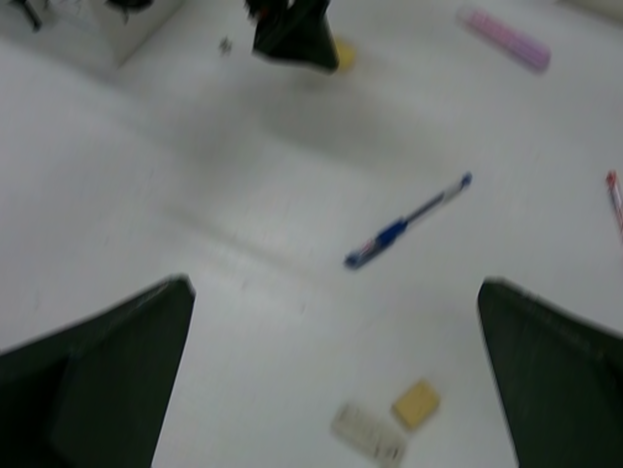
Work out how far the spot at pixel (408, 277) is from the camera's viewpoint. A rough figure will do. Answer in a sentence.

The camera is separated from the spot at pixel (408, 277) by 42 cm.

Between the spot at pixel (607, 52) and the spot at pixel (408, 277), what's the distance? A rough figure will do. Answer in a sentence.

The real-world distance between the spot at pixel (607, 52) and the spot at pixel (408, 277) is approximately 37 cm.

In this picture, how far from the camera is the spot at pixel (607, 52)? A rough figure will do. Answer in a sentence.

The distance from the camera to the spot at pixel (607, 52) is 53 cm.

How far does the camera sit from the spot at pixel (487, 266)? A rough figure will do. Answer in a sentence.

The camera is separated from the spot at pixel (487, 266) by 42 cm.

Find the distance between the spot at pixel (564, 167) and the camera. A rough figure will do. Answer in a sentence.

Seen from the camera, the spot at pixel (564, 167) lies at a depth of 47 cm.

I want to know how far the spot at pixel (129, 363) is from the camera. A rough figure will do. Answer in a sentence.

From the lens, the spot at pixel (129, 363) is about 11 cm away.

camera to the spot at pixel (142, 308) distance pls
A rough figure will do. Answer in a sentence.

From where the picture was taken, the spot at pixel (142, 308) is about 12 cm away.

